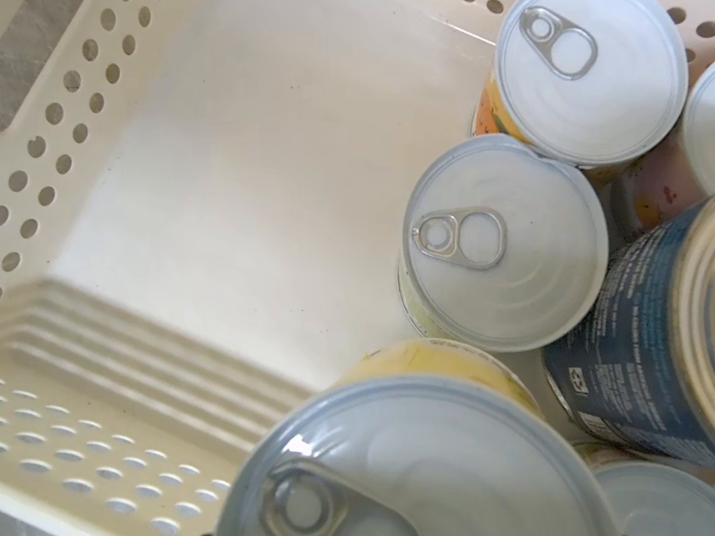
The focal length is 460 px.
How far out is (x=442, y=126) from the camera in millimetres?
240

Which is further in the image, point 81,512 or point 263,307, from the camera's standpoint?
point 263,307

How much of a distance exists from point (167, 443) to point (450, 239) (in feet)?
0.489

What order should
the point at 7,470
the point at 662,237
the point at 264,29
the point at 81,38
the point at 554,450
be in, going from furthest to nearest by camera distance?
the point at 264,29, the point at 81,38, the point at 7,470, the point at 662,237, the point at 554,450

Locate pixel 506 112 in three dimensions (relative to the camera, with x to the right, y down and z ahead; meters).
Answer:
(0.059, -0.056, 0.179)

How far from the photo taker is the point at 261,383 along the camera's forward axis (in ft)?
0.727

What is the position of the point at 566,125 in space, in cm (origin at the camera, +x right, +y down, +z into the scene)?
(8.1, -5.1, 17.5)

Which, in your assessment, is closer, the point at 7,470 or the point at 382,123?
the point at 7,470

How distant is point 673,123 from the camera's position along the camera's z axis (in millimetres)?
171

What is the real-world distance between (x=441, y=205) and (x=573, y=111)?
6.3cm

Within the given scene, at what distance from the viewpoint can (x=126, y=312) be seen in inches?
9.15

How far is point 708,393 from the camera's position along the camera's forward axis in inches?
4.23

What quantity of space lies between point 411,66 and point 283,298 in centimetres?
13.0

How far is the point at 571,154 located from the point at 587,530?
0.445 feet

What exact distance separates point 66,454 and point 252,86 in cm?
17.5

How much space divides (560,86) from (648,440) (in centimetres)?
12.5

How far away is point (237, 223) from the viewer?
0.237 m

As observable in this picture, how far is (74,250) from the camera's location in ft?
0.789

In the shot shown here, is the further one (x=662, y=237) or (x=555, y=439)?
(x=662, y=237)

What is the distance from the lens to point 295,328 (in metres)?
0.226

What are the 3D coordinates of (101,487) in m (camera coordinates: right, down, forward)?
(-0.085, 0.069, 0.162)

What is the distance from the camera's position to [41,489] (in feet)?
0.491

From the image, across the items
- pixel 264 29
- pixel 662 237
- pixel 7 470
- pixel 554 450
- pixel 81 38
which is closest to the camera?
pixel 554 450
